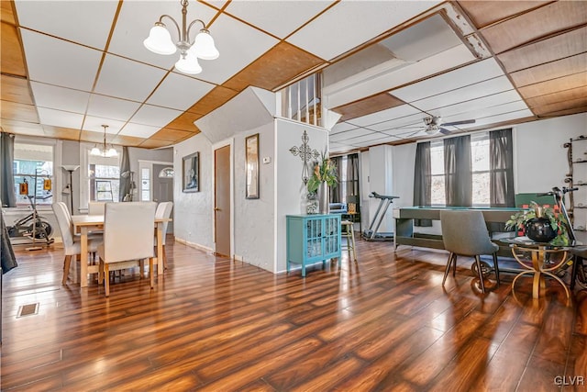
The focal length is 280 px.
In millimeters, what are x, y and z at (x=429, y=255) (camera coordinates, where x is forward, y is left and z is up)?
(5387, -2618, -1146)

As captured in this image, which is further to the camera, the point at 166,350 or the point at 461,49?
the point at 461,49

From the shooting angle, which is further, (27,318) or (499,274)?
(499,274)

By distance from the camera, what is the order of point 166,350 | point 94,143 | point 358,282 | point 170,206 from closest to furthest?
point 166,350
point 358,282
point 170,206
point 94,143

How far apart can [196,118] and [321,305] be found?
13.5 feet

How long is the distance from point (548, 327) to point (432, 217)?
9.13ft

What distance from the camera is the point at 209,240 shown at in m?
6.04

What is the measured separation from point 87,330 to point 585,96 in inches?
269

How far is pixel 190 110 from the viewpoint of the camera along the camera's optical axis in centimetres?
483

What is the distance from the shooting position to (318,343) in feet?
6.94

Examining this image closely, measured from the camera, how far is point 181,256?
5477 millimetres

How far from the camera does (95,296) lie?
3193 millimetres

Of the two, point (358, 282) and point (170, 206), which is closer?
point (358, 282)

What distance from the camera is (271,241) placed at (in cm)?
429

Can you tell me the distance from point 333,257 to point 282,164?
168 centimetres

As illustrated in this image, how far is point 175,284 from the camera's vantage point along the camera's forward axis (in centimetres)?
365

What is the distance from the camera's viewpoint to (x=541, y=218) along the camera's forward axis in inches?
121

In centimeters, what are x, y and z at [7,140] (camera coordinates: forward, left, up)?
(648, 661, 129)

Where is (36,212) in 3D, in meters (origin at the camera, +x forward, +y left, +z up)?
(6.50, 5.97, -0.38)

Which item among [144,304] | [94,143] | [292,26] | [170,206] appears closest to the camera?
[292,26]

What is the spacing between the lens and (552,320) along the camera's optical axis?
8.05 feet

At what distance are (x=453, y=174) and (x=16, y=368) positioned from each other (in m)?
7.56

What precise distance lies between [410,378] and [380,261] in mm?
3331
